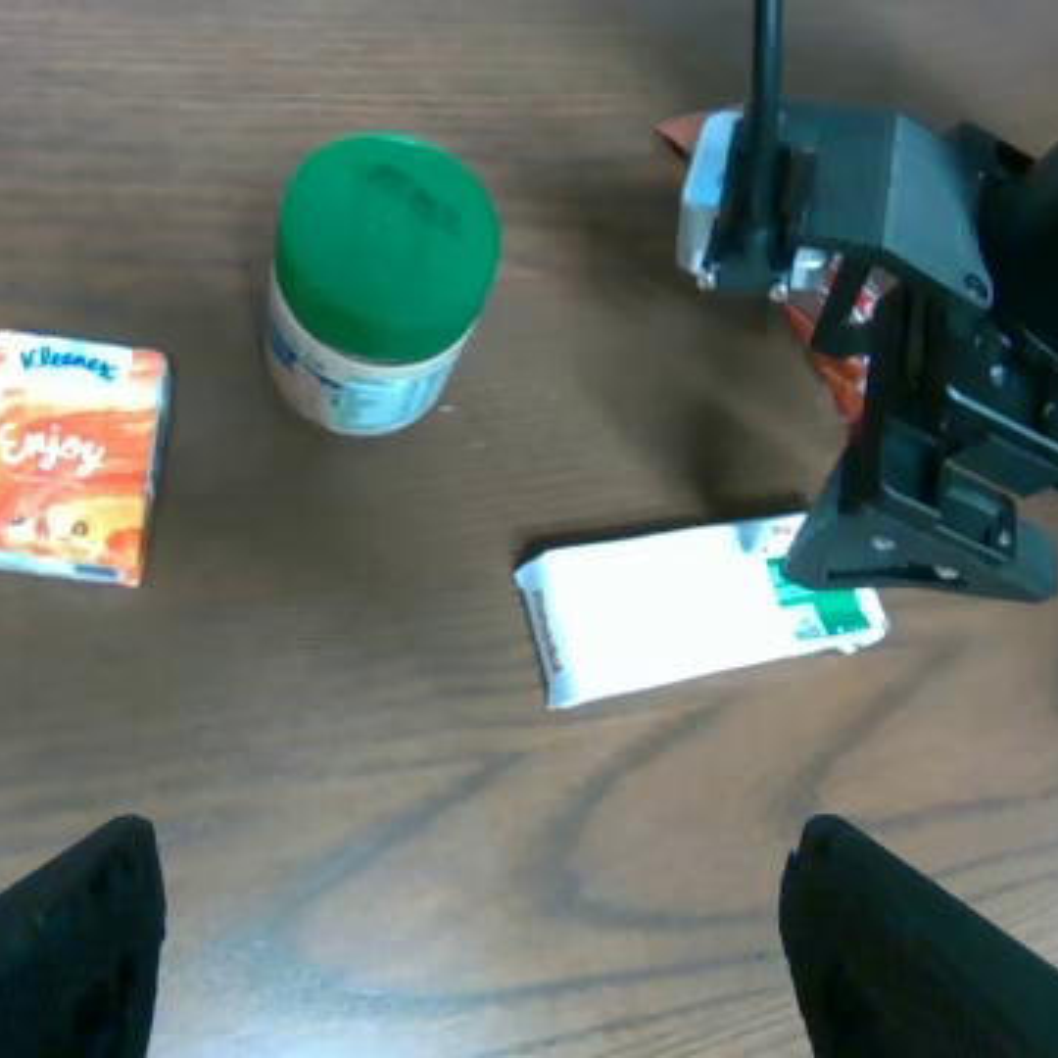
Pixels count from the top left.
- I'd like to know the width of the green-lidded jar. (Unit: cm) Just the number.
= 6
- What's the end-to-end length of the green-lidded jar in cm? Just the number.
= 9
